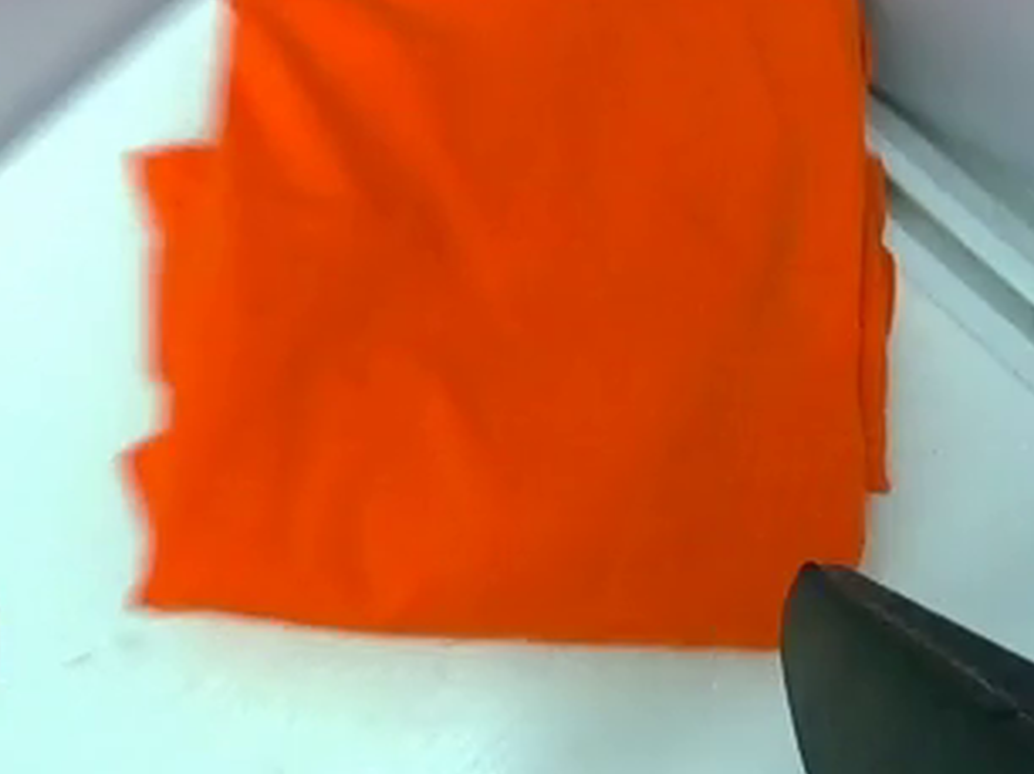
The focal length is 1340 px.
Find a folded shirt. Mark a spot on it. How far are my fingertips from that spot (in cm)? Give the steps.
Where the fingertips would meet: at (358, 572), depth: about 14.9 cm
Folded shirt: at (511, 292), depth: about 41.1 cm
Ahead = object depth - fingertip depth = 41.1 - 14.9 = 26.2 cm
Right of the fingertips: about 4.2 cm
Down from the fingertips: about -5.3 cm
Distance = sqrt(ahead^2 + right^2 + down^2) = sqrt(26.2^2 + 4.2^2 + (-5.3)^2) = 27.1 cm
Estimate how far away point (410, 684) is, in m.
0.41
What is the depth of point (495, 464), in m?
0.39
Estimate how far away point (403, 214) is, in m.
0.43
